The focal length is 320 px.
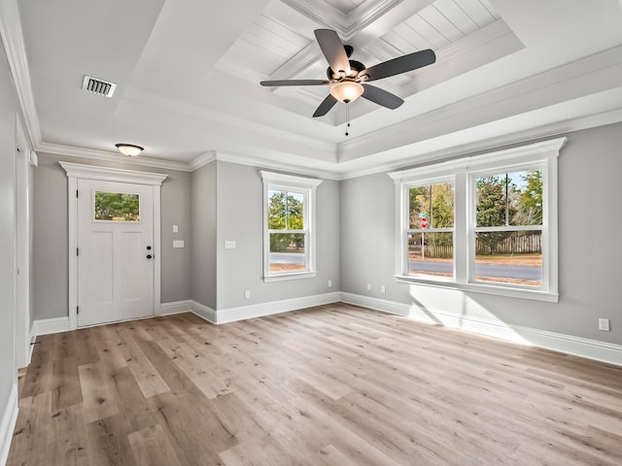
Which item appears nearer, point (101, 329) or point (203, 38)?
point (203, 38)

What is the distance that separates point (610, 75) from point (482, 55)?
1016 mm

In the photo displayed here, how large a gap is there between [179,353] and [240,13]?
3.25 metres

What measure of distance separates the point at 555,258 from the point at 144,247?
5499 mm

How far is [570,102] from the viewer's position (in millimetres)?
2943

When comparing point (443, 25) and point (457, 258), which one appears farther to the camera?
point (457, 258)

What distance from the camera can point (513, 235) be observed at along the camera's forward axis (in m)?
4.01

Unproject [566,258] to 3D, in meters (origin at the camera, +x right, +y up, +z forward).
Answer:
(2.80, -0.28, 3.55)

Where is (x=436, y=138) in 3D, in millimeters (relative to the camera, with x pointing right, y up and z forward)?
(1520, 1144, 3906)

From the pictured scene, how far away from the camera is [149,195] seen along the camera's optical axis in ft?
16.6

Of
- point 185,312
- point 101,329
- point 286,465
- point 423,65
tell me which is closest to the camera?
point 286,465

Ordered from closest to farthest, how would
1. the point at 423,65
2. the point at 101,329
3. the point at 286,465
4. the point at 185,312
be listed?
the point at 286,465 → the point at 423,65 → the point at 101,329 → the point at 185,312

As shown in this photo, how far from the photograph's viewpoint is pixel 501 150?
13.1 feet

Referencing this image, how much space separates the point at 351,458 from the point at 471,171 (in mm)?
3784

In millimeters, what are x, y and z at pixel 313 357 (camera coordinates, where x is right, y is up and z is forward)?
(26, -1320, 3418)

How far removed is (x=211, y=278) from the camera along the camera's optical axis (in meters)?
4.85

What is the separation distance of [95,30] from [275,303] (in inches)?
165

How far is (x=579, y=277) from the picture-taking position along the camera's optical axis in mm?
3449

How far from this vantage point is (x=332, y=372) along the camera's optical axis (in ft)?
10.00

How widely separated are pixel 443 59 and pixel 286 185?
10.2 ft

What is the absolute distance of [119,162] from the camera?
15.9 ft

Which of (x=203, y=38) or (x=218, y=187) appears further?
(x=218, y=187)

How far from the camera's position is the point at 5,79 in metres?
1.98
